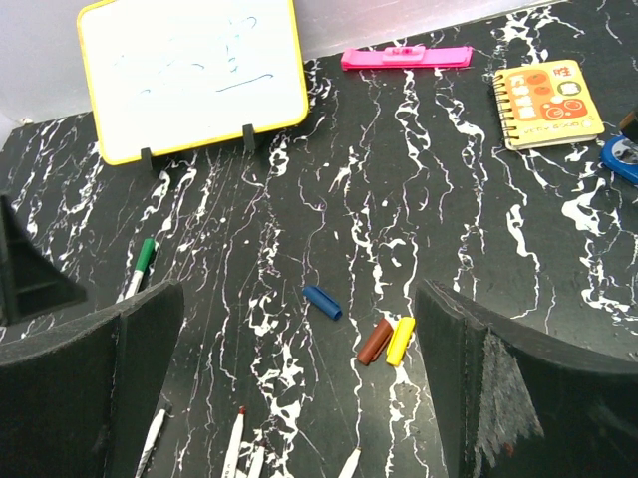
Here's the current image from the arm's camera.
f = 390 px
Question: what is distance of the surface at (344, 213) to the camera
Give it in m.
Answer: 0.41 m.

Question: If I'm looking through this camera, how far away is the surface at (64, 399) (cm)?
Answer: 8 cm.

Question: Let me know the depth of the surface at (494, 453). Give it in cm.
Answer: 9 cm.

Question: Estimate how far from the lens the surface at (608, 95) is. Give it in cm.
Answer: 38 cm.

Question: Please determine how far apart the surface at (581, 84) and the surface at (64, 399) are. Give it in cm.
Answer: 48 cm.

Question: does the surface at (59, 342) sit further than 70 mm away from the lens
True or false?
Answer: True.

